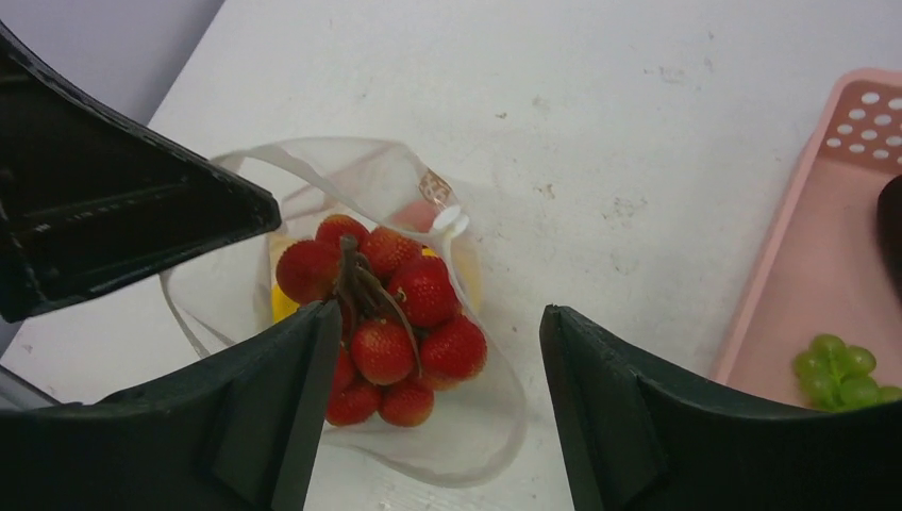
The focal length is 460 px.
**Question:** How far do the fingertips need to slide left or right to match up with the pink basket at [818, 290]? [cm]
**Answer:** Close to 27.0 cm right.

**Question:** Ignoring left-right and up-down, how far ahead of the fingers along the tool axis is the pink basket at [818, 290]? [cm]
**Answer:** 10.9 cm.

